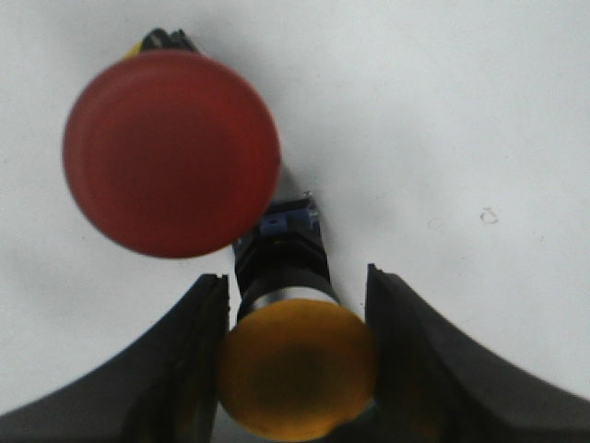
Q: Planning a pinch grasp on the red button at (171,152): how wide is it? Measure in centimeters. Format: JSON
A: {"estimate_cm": 3.8}
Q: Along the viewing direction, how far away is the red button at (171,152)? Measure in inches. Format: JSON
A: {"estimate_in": 3.1}
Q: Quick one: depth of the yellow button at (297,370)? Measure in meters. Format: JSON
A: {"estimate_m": 0.099}
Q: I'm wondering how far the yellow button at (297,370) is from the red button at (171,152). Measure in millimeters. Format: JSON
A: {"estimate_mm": 54}
